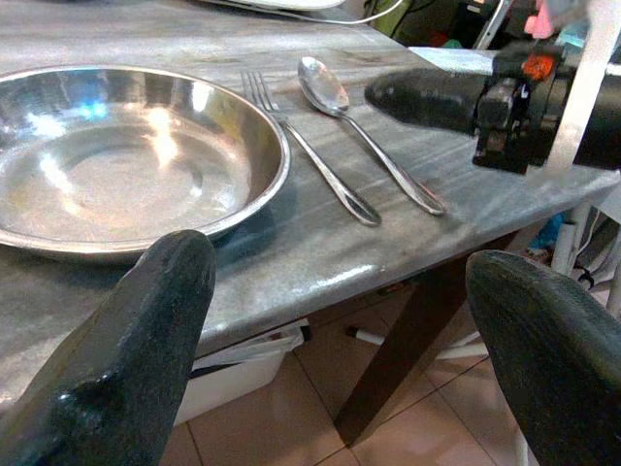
Could you estimate how far the point at (100,331) is from the camera (centimetres)? Number only.
6
Work out which of the point at (589,409) and the point at (517,264) is closer to the camera.
point at (589,409)
Please tell me whether the point at (201,239) or the point at (328,200) is farther from the camera.
point at (328,200)
20 cm — is the point at (175,346) closer than that to the camera? Reply YES or NO.
YES
Say whether the point at (299,216) is located less than 16 cm from the camera that shot this. Reply YES or NO.
NO
